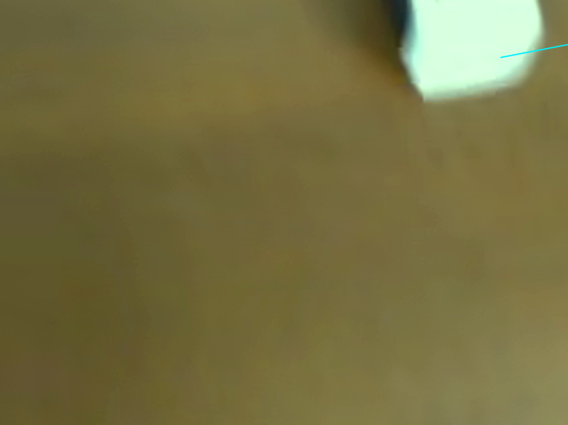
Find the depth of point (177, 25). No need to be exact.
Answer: Maybe 20 in.
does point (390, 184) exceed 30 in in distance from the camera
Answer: No
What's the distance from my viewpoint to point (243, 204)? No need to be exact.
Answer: The camera is 18 in from point (243, 204).
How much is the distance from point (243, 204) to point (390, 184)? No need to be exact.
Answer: The distance is about 4 in.
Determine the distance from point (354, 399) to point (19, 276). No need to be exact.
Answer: Roughly 8 in.
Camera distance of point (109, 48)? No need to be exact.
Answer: Its depth is about 19 in.
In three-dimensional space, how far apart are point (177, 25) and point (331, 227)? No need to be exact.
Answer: That's roughly 7 in.
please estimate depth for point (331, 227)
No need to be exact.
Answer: Depth: 18 in.
